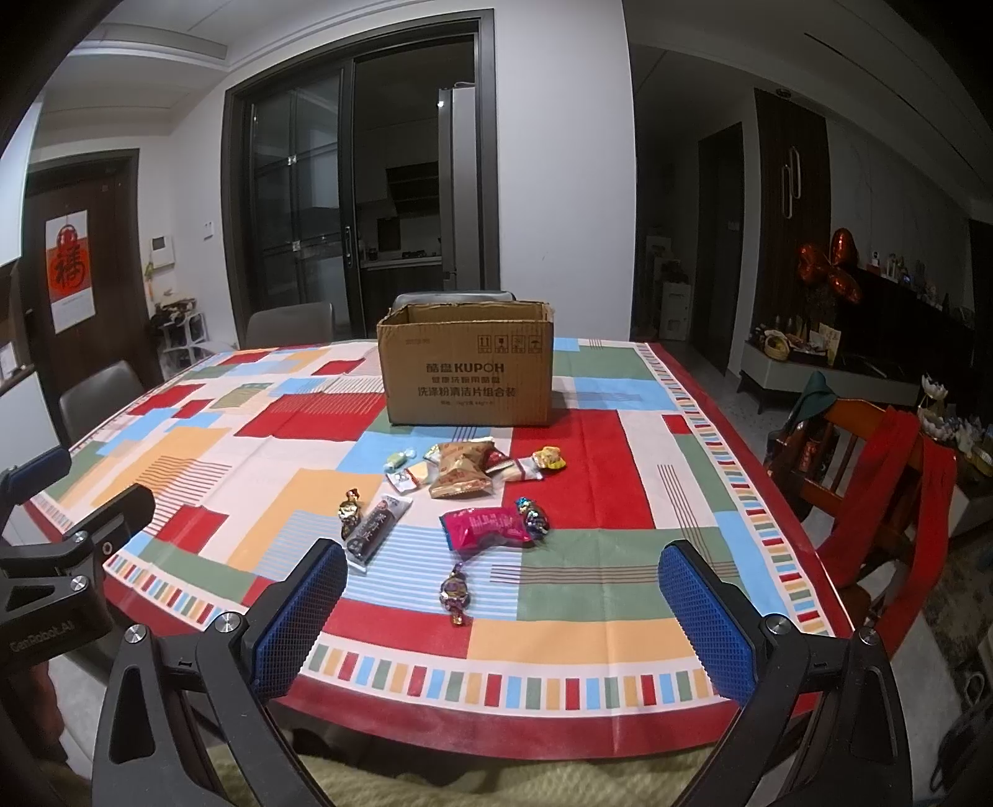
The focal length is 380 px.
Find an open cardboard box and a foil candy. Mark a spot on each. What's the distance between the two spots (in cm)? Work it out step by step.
Open cardboard box: pixel (466, 378), depth ≈ 50.5 cm
Foil candy: pixel (455, 592), depth ≈ 27.9 cm
Difference in the image plane ≈ 19.5 cm
Depth difference = 50.5 − 27.9 = 22.6 cm
Total distance = √(difference in the image plane² + depth difference²) = √(19.5² + 22.6²) = 29.8 cm
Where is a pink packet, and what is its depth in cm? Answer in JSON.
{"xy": [486, 528], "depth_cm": 33.2}
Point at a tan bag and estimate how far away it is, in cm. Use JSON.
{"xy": [462, 475], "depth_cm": 39.9}
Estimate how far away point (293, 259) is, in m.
1.731
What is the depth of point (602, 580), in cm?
30.0
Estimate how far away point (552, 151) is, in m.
1.308
